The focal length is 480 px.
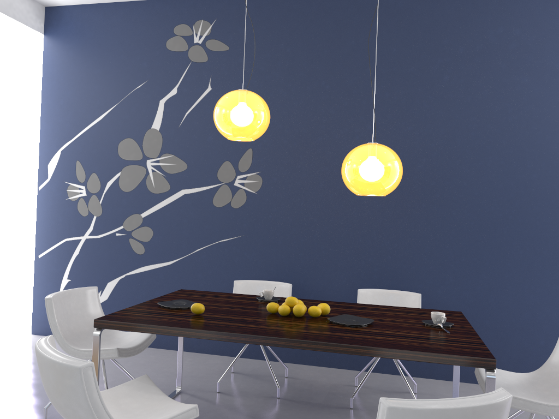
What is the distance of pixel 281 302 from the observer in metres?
3.34

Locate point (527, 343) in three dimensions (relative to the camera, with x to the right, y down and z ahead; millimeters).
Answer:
(2079, 1127, 4056)

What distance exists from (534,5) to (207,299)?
3615 mm

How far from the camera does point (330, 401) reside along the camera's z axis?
364 cm

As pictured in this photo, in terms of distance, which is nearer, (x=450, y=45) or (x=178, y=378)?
(x=178, y=378)

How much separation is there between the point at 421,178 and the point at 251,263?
1.74 m

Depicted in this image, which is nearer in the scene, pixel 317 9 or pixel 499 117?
pixel 499 117

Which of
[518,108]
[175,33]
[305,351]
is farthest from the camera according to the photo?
[175,33]

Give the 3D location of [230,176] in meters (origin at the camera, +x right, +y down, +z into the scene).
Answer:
(-0.48, -0.32, 4.67)

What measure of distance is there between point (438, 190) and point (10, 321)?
15.2ft

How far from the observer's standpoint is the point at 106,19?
5.00m

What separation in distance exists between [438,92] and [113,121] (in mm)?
3179

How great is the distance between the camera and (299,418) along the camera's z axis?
130 inches

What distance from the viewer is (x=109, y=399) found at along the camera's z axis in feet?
7.69

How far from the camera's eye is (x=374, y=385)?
402cm

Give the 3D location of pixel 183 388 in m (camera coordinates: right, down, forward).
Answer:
(-0.75, 1.40, 3.79)

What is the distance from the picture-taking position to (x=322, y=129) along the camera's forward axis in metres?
4.48

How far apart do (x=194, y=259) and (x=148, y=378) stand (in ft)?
7.41

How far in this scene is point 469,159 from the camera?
418cm

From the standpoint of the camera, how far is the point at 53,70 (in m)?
5.14

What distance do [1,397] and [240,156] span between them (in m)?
2.73

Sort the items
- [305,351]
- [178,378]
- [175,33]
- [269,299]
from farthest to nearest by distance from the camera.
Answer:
[175,33], [305,351], [178,378], [269,299]

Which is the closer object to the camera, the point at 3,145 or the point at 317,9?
the point at 317,9
